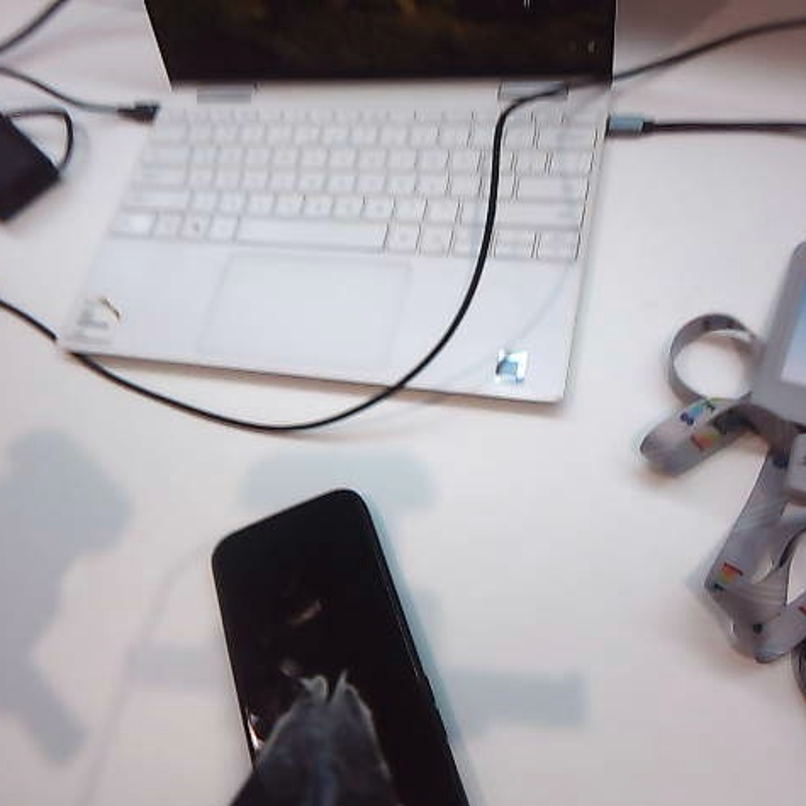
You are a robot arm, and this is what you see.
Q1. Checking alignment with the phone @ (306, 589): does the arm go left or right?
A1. left

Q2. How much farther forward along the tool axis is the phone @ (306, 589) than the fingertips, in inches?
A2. 7.7in

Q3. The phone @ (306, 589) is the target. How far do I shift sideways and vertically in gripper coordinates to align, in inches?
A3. left 1.5in, then down 7.0in

